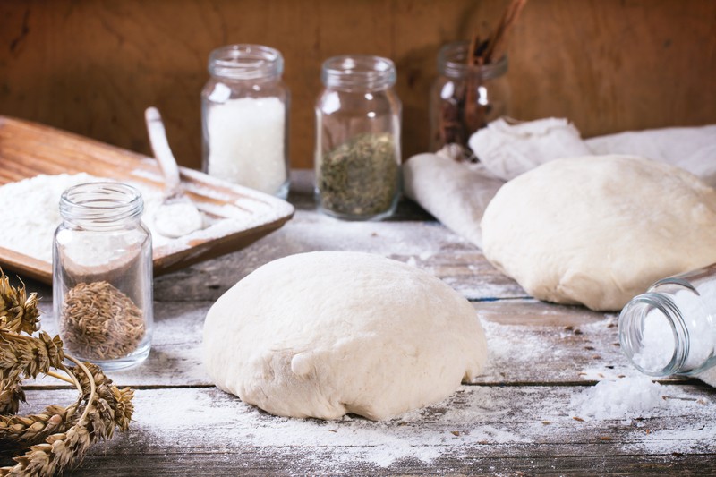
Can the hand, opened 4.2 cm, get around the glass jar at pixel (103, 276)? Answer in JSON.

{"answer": false}

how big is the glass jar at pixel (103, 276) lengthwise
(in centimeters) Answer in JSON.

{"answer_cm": 11.1}

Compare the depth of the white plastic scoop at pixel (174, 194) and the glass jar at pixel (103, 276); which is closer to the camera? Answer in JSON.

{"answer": "glass jar"}

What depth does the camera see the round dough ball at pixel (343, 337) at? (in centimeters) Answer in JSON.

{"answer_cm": 75.9}

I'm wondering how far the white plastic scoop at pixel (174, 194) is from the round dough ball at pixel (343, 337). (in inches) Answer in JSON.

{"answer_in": 11.1}

